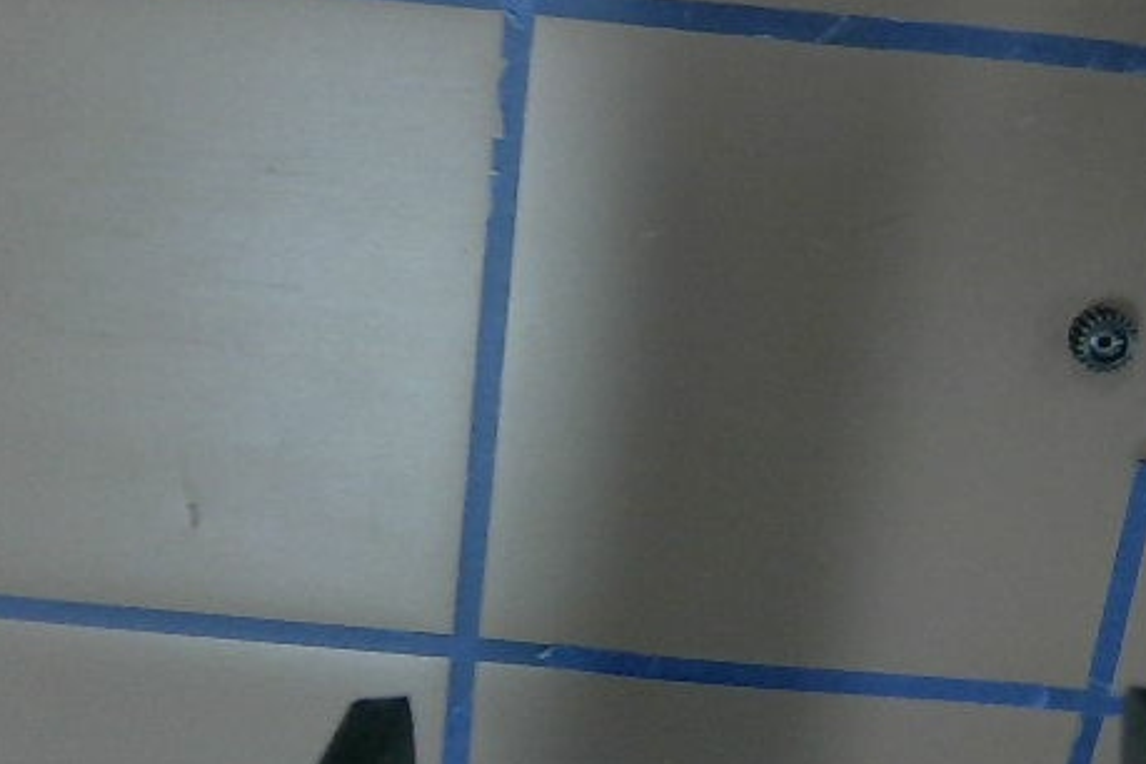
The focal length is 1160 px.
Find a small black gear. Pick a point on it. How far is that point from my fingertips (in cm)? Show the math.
Where the fingertips would meet: pixel (760, 716), depth ≈ 16.0 cm
Small black gear: pixel (1104, 333), depth ≈ 39.9 cm
Ahead = object depth - fingertip depth = 39.9 - 16.0 = 23.9 cm
Right of the fingertips ≈ 13.7 cm
Down from the fingertips ≈ -4.7 cm
Straight-line distance = √(ahead² + right² + down²) = √(23.9² + 13.7² + (-4.7)²) = 27.9 cm
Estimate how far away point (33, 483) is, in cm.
41.9
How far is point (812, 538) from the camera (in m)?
0.43
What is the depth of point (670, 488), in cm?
42.1
